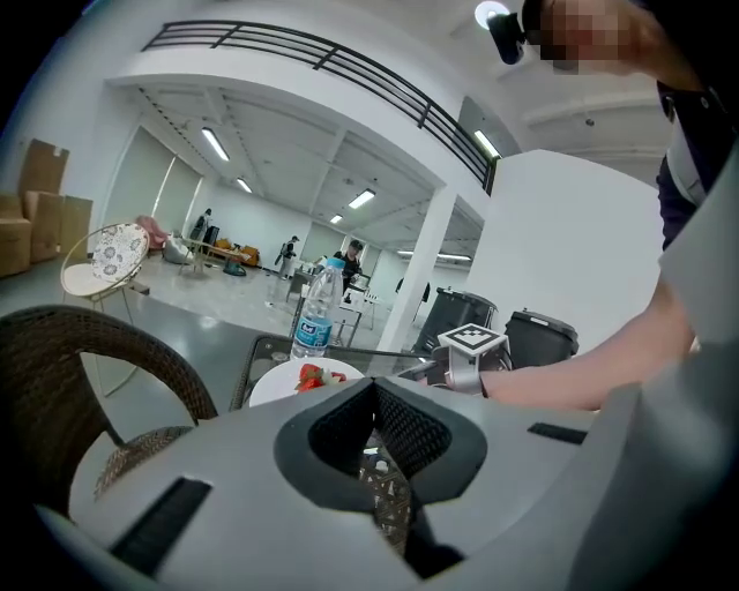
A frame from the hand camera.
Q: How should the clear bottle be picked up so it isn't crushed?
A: Gently, around its middle
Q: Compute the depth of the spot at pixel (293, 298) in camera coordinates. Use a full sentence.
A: The estimated depth of the spot at pixel (293, 298) from the camera is 3.6 m.
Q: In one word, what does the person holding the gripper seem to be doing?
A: Grasping
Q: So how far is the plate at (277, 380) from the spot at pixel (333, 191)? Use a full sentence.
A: Taking depth into account, the plate at (277, 380) and the spot at pixel (333, 191) are 4.2 m apart.
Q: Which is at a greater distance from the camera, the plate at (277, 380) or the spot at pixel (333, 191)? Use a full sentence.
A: Of the pair the plate at (277, 380) and the spot at pixel (333, 191), the one farther out is the spot at pixel (333, 191).
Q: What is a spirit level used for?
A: Checking whether a surface is level
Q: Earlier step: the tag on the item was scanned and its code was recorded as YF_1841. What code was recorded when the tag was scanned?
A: YF_1841
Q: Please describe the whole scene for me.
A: A gripper is in front of a small table in a large, white-walled indoor space with a railed balcony above. Wicker furniture, a clear bottle with a blue cap and a white plate with something red on it are close by. Other people, chairs, cardboard boxes and dark bins are further back.
